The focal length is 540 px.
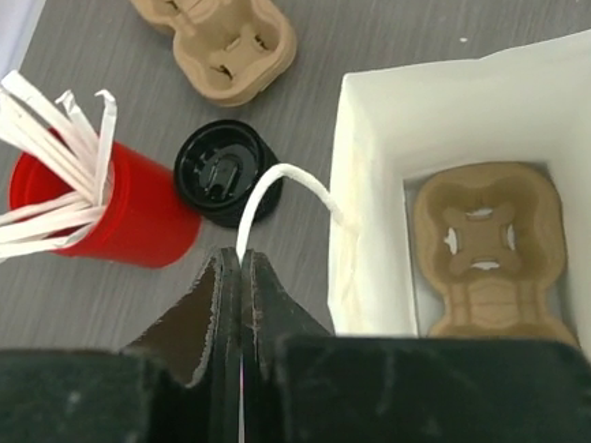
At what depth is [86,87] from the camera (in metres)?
0.608

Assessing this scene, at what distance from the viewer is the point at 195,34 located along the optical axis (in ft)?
1.689

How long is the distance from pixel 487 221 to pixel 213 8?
31.6cm

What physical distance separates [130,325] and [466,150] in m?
0.362

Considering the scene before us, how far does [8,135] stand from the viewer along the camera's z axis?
407mm

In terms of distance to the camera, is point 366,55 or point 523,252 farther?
point 366,55

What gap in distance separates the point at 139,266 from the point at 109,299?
0.159 ft

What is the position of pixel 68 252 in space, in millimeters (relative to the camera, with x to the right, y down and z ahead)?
(-179, 25, 411)

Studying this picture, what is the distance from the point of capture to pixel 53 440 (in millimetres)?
30

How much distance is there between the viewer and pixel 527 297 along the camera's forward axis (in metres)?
0.420

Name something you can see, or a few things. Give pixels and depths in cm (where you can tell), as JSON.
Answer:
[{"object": "brown pulp tray", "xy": [489, 241], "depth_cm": 45.2}, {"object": "paper bag", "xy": [359, 180]}]

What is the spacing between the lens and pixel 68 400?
0.104 ft

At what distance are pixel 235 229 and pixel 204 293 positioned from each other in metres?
0.422

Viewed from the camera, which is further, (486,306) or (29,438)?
(486,306)

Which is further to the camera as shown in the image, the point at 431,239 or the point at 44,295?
the point at 44,295

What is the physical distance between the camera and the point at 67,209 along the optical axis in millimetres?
444

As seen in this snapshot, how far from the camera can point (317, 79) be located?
1.736 ft

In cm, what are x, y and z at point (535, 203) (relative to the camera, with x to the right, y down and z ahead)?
(18.1, -1.4, 41.9)
